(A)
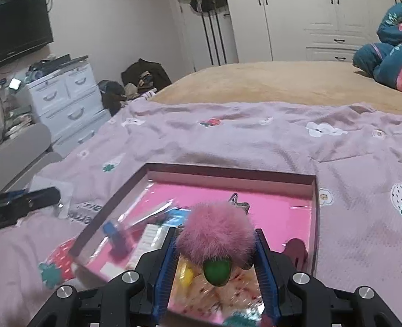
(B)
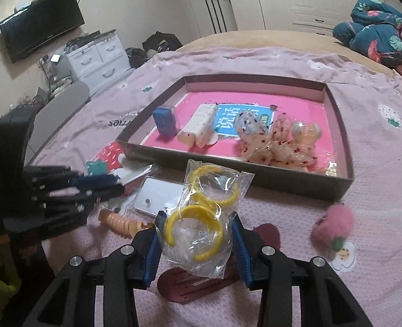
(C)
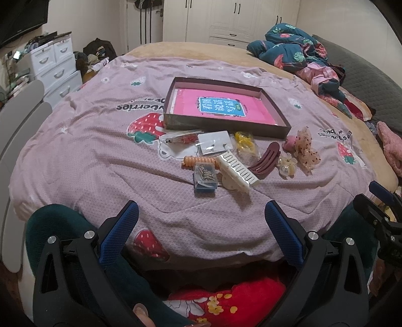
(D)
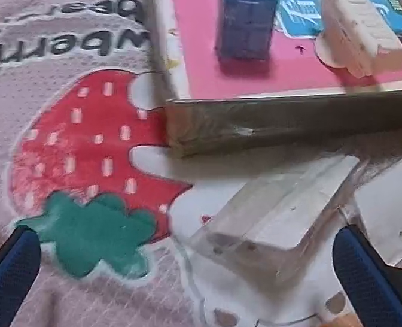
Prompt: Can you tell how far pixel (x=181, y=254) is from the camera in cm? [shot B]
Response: From where the picture was taken, pixel (x=181, y=254) is about 9.8 cm away.

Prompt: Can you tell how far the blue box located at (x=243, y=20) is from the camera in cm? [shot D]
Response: The camera sees the blue box located at (x=243, y=20) at a depth of 18.2 cm.

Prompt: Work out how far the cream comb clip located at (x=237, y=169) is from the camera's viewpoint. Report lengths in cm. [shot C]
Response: The z-distance from the camera to the cream comb clip located at (x=237, y=169) is 22.7 cm.

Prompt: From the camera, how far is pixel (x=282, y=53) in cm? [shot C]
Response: The camera sees pixel (x=282, y=53) at a depth of 95.1 cm.

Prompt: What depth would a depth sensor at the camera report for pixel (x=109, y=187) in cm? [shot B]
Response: Pixel (x=109, y=187) sits 17.9 cm from the camera.

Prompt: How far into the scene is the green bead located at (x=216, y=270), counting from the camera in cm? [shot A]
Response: The range from the camera to the green bead located at (x=216, y=270) is 9.1 cm.

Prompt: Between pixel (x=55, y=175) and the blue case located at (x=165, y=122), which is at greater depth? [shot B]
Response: For pixel (x=55, y=175) versus the blue case located at (x=165, y=122), the deeper object is the blue case located at (x=165, y=122).

